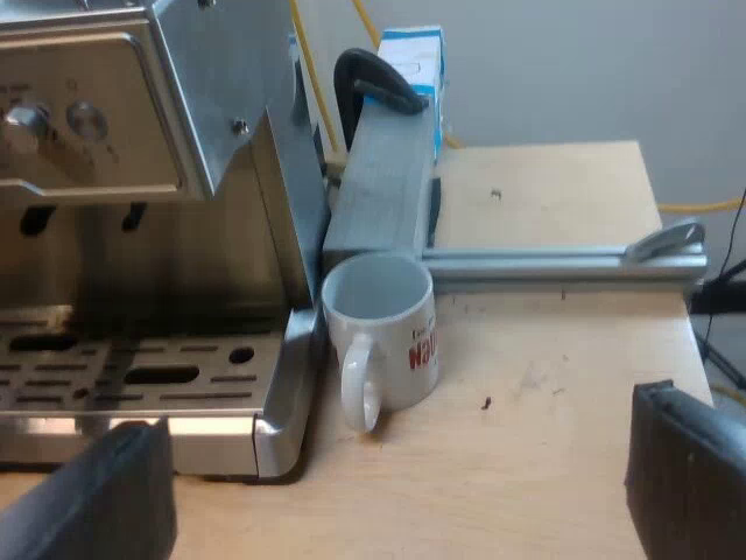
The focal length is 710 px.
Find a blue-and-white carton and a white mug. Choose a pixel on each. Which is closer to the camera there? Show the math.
Blue-and-white carton: at (409, 57), depth ≈ 88.5 cm
White mug: at (380, 333), depth ≈ 48.9 cm
Compare the depths: 48.9 < 88.5
Closer to the camera: white mug
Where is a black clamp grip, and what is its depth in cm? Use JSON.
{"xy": [373, 83], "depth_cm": 79.2}
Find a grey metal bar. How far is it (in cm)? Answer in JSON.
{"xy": [385, 187], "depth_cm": 65.8}
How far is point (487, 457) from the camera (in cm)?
50.2
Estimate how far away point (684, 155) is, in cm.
130.2
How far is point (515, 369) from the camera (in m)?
0.564
